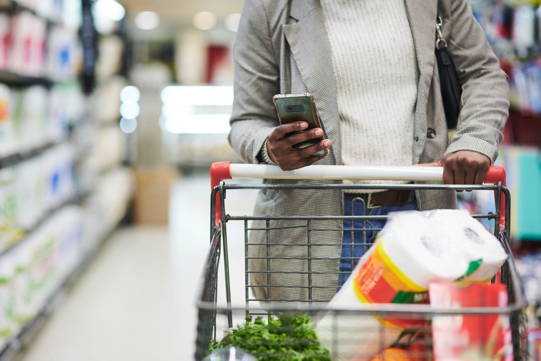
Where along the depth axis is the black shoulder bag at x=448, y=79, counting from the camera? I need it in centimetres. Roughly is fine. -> Around 191 cm.
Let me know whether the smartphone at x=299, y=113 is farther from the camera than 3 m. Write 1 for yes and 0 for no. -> 0
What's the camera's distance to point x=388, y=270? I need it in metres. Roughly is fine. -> The depth is 1.32 m.
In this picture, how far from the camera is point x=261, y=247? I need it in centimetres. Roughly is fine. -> Depth: 190 cm.
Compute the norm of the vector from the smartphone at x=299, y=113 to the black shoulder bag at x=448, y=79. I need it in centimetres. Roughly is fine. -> I get 51 cm.
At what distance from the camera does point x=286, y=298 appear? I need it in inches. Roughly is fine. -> Close to 74 in.
